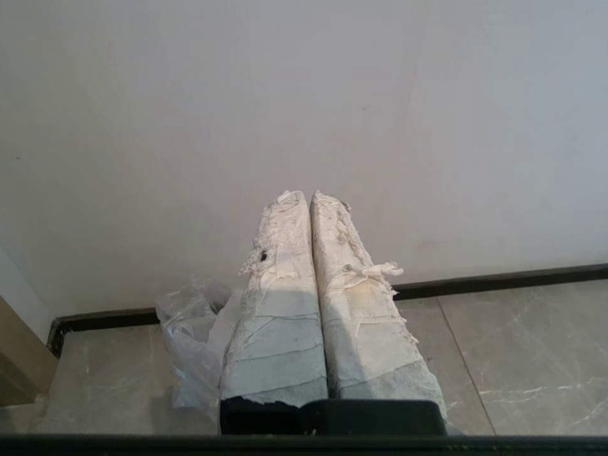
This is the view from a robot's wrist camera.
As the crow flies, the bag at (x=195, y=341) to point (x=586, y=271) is 89 centimeters.
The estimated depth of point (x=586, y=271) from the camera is 98 centimeters.
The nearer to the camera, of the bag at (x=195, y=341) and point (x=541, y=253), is the bag at (x=195, y=341).
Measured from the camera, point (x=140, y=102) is 52 centimeters away.
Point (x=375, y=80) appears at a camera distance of 55 centimeters.
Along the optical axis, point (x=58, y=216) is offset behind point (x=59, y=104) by 13 centimeters.
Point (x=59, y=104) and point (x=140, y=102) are 10 centimeters apart.
